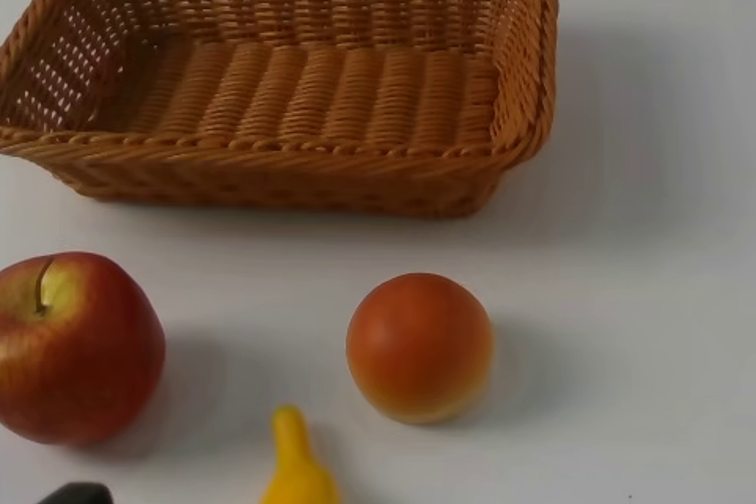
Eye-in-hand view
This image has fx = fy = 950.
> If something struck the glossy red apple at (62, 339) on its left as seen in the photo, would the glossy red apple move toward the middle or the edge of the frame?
the middle
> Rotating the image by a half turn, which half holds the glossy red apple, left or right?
right
